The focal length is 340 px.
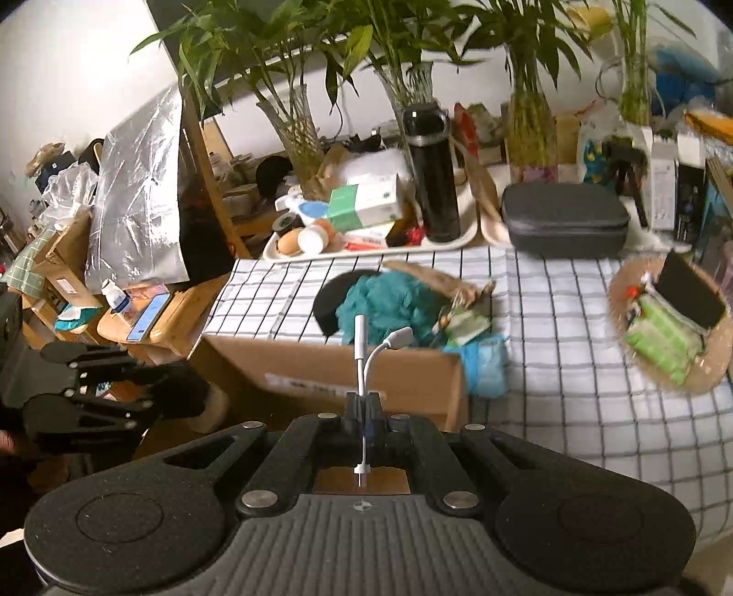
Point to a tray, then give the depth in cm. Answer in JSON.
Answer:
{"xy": [463, 236], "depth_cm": 57.0}

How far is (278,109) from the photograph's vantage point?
23.34 inches

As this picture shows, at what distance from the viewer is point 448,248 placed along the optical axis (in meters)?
0.56

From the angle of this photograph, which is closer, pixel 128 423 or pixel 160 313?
pixel 128 423

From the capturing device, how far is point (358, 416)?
0.344 feet

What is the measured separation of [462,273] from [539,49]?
501mm

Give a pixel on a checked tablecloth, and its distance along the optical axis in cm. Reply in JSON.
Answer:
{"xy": [573, 349], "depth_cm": 37.7}

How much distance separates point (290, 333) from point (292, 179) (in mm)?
596

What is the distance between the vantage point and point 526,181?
0.52m

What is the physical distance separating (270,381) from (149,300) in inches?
25.90

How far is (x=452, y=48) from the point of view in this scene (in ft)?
1.30

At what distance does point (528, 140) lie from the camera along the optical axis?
0.53 metres

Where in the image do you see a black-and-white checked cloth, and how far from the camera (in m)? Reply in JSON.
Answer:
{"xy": [573, 321], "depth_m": 0.401}

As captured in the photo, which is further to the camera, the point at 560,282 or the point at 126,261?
the point at 126,261

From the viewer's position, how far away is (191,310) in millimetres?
774

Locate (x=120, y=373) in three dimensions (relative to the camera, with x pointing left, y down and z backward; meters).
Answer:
(0.202, 0.046, -0.233)

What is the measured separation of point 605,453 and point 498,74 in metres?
1.04

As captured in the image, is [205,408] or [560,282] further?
[560,282]

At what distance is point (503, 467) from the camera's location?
6.5 cm

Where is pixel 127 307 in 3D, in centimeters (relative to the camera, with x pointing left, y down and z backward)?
(60.0, -3.0, -72.8)
